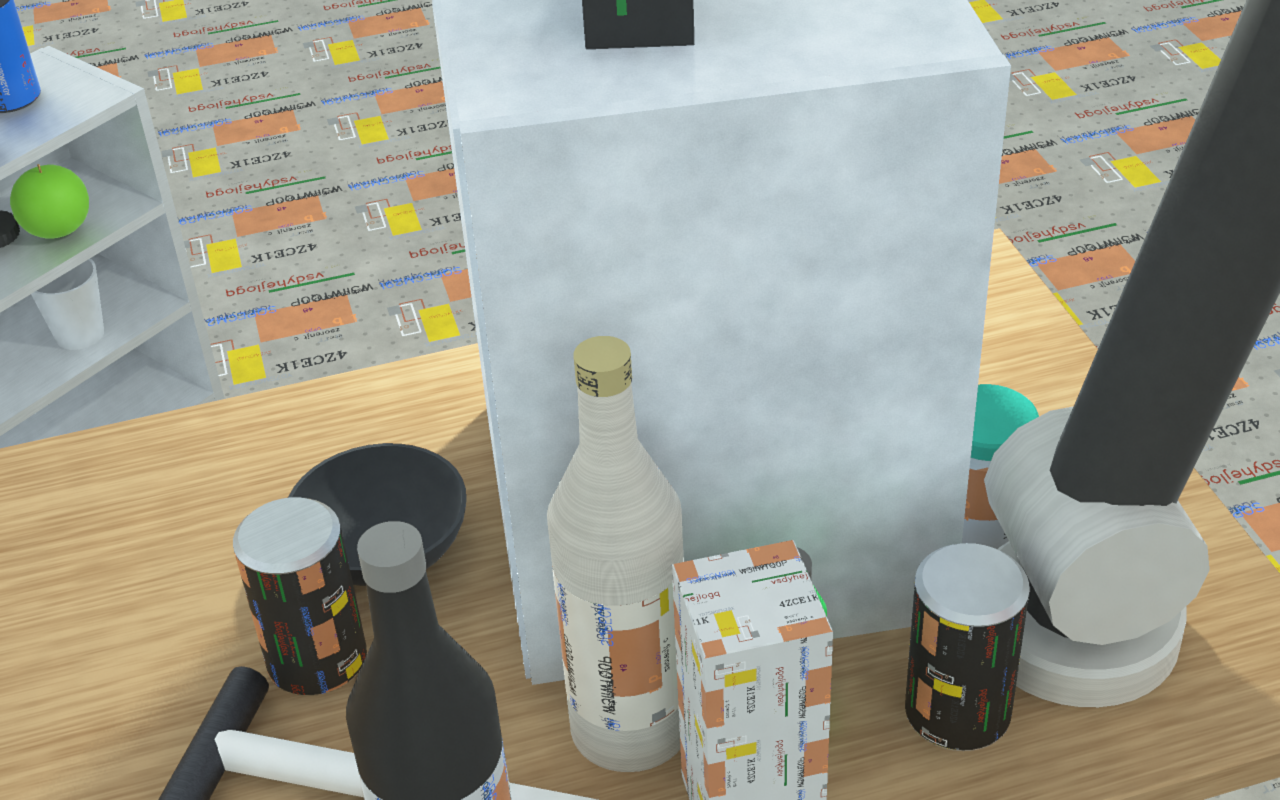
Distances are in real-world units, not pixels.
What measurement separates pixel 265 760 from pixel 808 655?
0.362 m

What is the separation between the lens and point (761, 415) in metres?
1.024

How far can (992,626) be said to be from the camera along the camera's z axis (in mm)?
1009

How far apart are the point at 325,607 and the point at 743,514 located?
0.872ft

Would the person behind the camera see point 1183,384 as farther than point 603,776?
No

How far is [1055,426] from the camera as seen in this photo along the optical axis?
108.9 cm

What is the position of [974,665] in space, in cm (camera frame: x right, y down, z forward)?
(19.5, 15.5, 103.0)

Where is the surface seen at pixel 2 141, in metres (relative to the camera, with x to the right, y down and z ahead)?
(-0.662, -0.268, 1.832)

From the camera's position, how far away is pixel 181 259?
6.693ft

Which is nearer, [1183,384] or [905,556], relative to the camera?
[1183,384]

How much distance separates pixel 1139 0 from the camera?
340.9cm

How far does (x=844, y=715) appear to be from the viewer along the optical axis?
1.112m

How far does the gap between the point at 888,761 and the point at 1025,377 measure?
38.8 centimetres

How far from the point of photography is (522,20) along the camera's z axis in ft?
3.146

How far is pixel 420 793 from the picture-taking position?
2.889ft

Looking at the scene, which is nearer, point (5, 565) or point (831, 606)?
point (831, 606)

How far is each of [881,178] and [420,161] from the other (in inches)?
88.14

